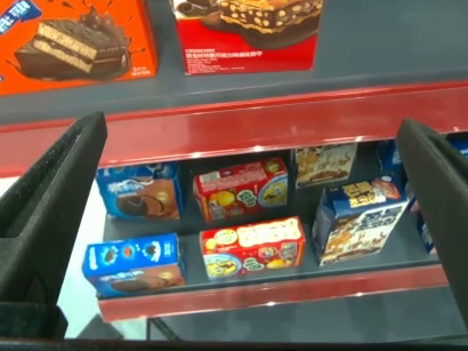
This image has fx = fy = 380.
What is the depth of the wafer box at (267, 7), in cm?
22.0
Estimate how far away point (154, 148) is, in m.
0.253
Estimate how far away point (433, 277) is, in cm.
55.8
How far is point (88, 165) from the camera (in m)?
0.114
